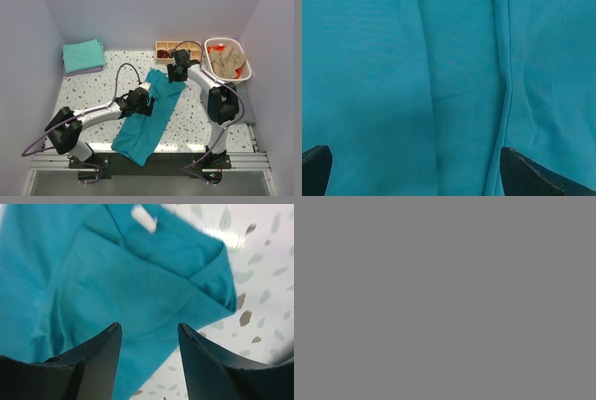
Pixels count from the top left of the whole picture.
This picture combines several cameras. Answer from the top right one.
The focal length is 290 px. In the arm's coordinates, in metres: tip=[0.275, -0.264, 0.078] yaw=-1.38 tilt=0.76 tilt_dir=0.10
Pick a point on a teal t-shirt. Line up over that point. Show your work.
Teal t-shirt: pixel (359, 73)
Spot straight below the gripper: (411, 134)
Error right in the image ≈ -0.035 m
Error up in the image ≈ 0.041 m
Image right, in the arm's axes = (cos(yaw), sin(yaw)) = (cos(-1.38), sin(-1.38)) = (0.190, -0.982)
Image up, in the arm's axes = (-sin(yaw), cos(yaw)) = (0.982, 0.190)
Move = error right × image right + error up × image up = -0.035 × (0.190, -0.982) + 0.041 × (0.982, 0.190) = (0.034, 0.042) m
Goal = tip + move = (0.275, -0.264) + (0.034, 0.042) = (0.309, -0.222) m
Distance to move = √(0.034² + 0.042²) = 0.054 m
Lined up before moving (within 0.02 m)? 0.054 ≥ 0.02, so no
